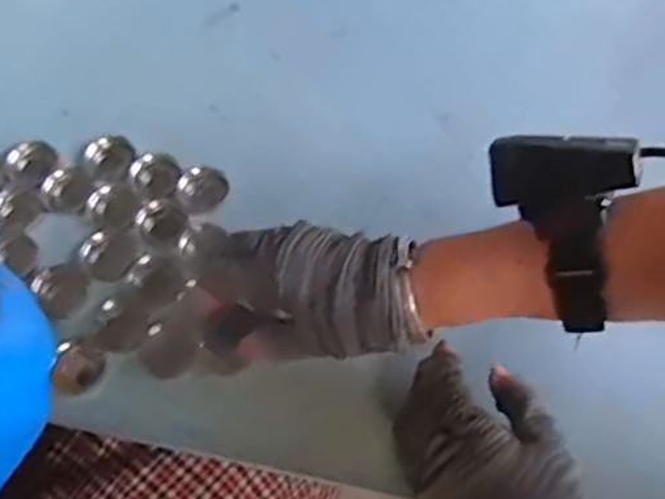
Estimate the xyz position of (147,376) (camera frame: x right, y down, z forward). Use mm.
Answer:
(-112, 80, 502)

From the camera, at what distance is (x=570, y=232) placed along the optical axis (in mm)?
370

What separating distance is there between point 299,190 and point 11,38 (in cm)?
24.1

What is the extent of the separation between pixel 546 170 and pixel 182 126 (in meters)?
0.336

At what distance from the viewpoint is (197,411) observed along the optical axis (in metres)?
0.490

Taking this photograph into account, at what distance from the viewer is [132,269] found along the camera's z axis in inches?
20.59

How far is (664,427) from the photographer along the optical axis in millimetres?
456

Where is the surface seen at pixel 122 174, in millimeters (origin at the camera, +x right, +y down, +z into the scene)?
(-139, -49, 567)

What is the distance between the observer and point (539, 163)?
0.364m

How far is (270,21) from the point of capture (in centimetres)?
62.8

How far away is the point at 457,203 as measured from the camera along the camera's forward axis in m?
0.566

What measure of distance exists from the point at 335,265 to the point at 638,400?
21.1 centimetres

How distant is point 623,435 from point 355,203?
254 millimetres

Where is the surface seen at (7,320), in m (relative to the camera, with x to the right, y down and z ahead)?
(-0.155, 0.036, 0.404)

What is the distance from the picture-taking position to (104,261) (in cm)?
53.8

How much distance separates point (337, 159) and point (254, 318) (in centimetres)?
19.0

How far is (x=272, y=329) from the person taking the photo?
0.447 m

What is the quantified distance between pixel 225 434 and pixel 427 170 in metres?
0.237
